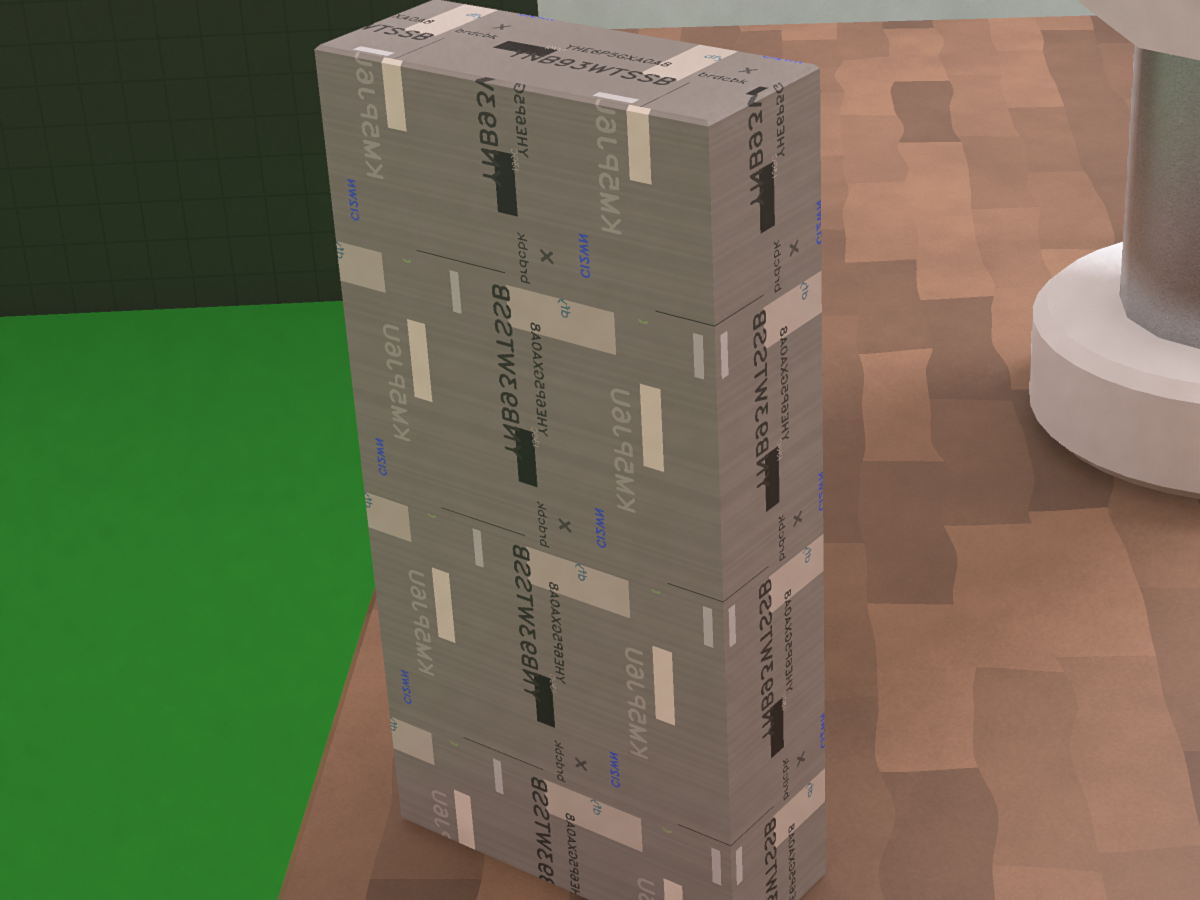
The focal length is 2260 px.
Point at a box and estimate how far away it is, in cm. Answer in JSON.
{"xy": [591, 442], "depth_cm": 42.6}
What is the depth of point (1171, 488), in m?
0.622
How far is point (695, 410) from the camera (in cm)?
40.7
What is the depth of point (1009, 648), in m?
0.562
